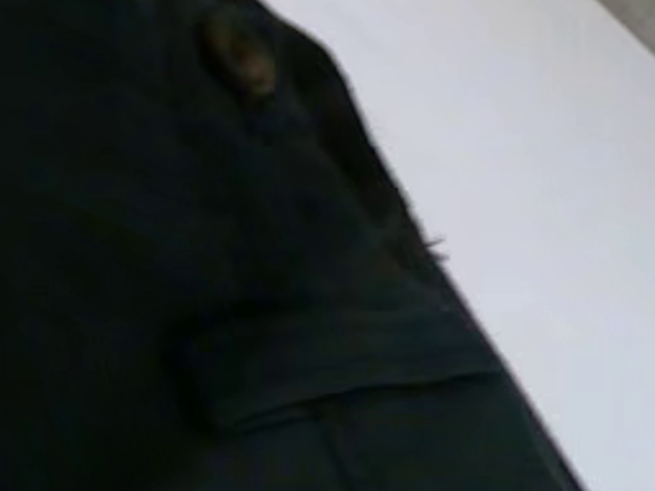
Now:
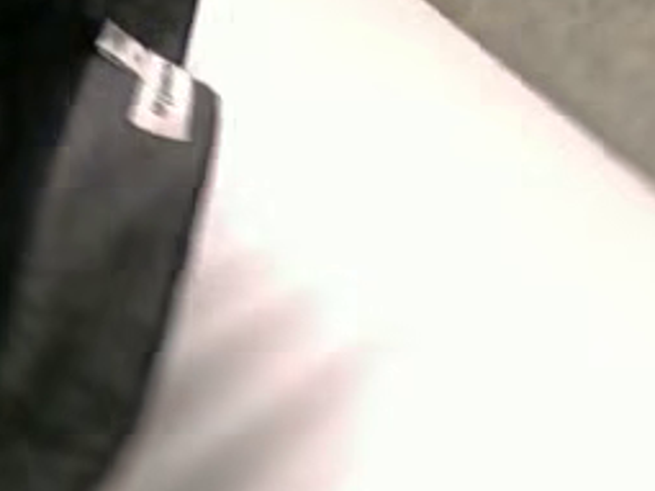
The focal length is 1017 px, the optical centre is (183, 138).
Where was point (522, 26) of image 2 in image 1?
out of view
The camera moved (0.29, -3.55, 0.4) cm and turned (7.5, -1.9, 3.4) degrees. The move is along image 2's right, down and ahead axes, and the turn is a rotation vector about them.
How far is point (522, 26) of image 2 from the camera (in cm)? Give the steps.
In image 1: out of view, so can't triangulate
Estimated depth ≈ 66.9 cm
